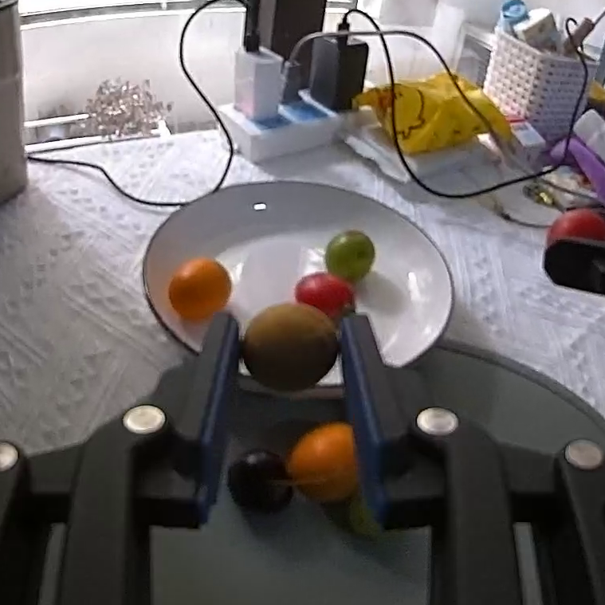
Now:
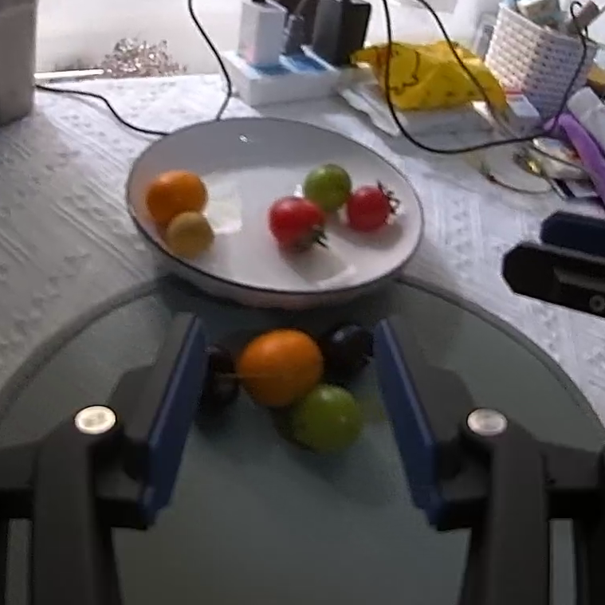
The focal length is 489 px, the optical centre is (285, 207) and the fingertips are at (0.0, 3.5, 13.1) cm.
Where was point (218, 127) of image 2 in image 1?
[229, 196]
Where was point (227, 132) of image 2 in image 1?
[239, 201]
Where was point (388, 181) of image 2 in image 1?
[408, 239]
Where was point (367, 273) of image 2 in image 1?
[407, 350]
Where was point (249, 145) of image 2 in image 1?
[262, 214]
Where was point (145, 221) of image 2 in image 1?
[167, 316]
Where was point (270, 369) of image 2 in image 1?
[325, 468]
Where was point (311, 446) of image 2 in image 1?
[369, 537]
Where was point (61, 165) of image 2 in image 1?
[66, 249]
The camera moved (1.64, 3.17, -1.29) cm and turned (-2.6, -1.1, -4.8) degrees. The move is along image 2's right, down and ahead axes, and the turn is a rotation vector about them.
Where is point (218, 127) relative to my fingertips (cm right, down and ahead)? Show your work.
In image 1: (229, 196)
Lens distortion: small
Without the rotation = (229, 196) rotated by (2.6, 1.1, 4.8) degrees = (240, 170)
Shift in y = 170 - 127 = 43 px
Pixels from centre = 170 - 207 = -37 px
Depth = (focal length × move down - pixels from centre × move ahead) / shift = (489 × 3.17 - (-37) × (-1.29)) / 43 = (1550.13 - 47.73) / 43 = 1502.4 / 43 = 34.9 cm
Right of the camera = (x - centre x) × depth / focal length = (218 - 285) × 34.9 / 489 = -4.8 cm
Down from the camera = (y - centre y) × depth / focal length = (127 - 207) × 34.9 / 489 = -5.7 cm
From the fingertips = (right, down, depth) - fingertips = (-4.8, -5.7, 34.9) - (0.0, 3.5, 13.1) = (-4.8, -9.2, 21.8) cm
Between the fingers? no
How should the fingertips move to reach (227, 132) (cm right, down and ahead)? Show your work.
In image 1: (239, 201)
Lens distortion: small
Without the rotation = (239, 201) rotated by (2.6, 1.1, 4.8) degrees = (250, 175)
Shift in y = 175 - 132 = 43 px
Pixels from centre = 175 - 207 = -32 px
Depth = (focal length × move down - pixels from centre × move ahead) / shift = (489 × 3.17 - (-32) × (-1.29)) / 43 = (1550.13 - 41.28) / 43 = 1508.85 / 43 = 35.1 cm
Right of the camera = (x - centre x) × depth / focal length = (227 - 285) × 35.1 / 489 = -4.2 cm
Down from the camera = (y - centre y) × depth / focal length = (132 - 207) × 35.1 / 489 = -5.4 cm
From the fingertips = (right, down, depth) - fingertips = (-4.2, -5.4, 35.1) - (0.0, 3.5, 13.1) = (-4.2, -8.9, 22.0) cm
Between the fingers? no
